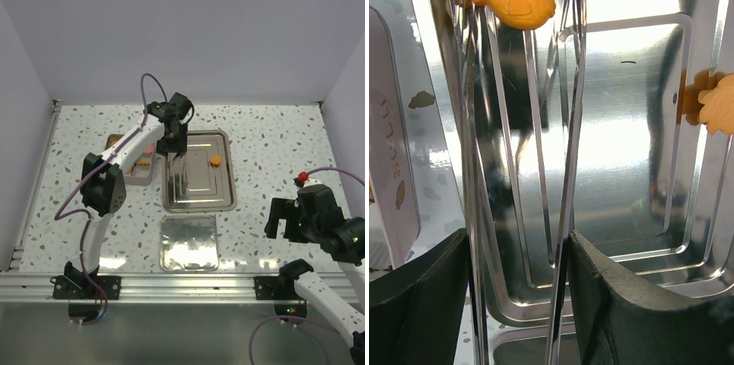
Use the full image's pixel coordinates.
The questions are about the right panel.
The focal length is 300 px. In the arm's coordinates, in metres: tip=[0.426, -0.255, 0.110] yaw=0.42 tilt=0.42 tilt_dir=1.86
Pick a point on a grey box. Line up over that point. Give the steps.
Grey box: pixel (385, 152)
Spot straight below the gripper: (515, 167)
Offset right in the image ≈ -0.080 m
Offset up in the image ≈ 0.026 m
Image right, in the arm's axes = (cos(yaw), sin(yaw)) = (cos(0.42), sin(0.42)) = (0.913, 0.408)
Image up, in the arm's axes = (-sin(yaw), cos(yaw)) = (-0.408, 0.913)
Move = offset right × image right + offset up × image up = -0.080 × (0.913, 0.408) + 0.026 × (-0.408, 0.913) = (-0.084, -0.009) m
Target = tip + move = (0.426, -0.255) + (-0.084, -0.009) = (0.342, -0.264) m
Distance to move = √((-0.084)² + (-0.009)²) = 0.084 m
Lined up before moving (within 0.02 m)? 0.084 ≥ 0.02, so no
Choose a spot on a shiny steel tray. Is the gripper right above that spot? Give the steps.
Shiny steel tray: pixel (621, 190)
Spot straight below the gripper: (515, 167)
Offset right in the image ≈ 0.088 m
Offset up in the image ≈ -0.022 m
Image right, in the arm's axes = (cos(yaw), sin(yaw)) = (cos(0.42), sin(0.42)) = (0.913, 0.408)
Image up, in the arm's axes = (-sin(yaw), cos(yaw)) = (-0.408, 0.913)
Move = offset right × image right + offset up × image up = 0.088 × (0.913, 0.408) + (-0.022) × (-0.408, 0.913) = (0.089, 0.016) m
Target = tip + move = (0.426, -0.255) + (0.089, 0.016) = (0.515, -0.239) m
Distance to move = √(0.089² + 0.016²) = 0.090 m
Lined up (within 0.02 m)? 0.090 ≥ 0.02, so no
